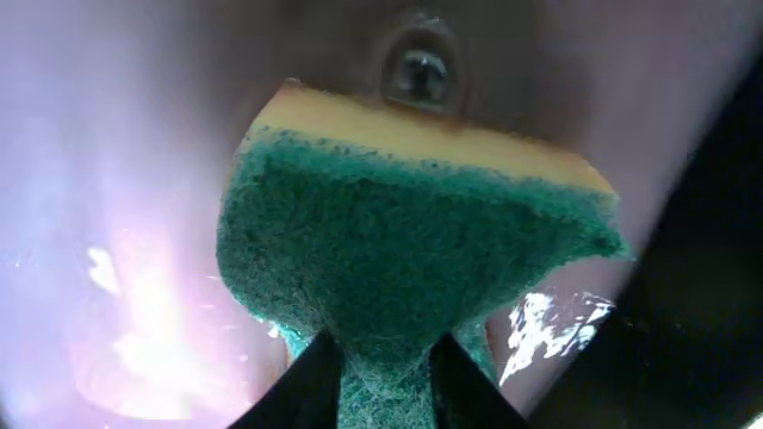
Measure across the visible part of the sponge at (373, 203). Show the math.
Real size ≈ 5.9 cm
Edges: (271, 100), (486, 317)
Size in the image = √((486 - 271)² + (317 - 100)²) = 305 px
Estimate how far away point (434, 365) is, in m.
0.080
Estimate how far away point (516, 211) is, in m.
0.064
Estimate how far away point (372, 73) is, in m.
0.077
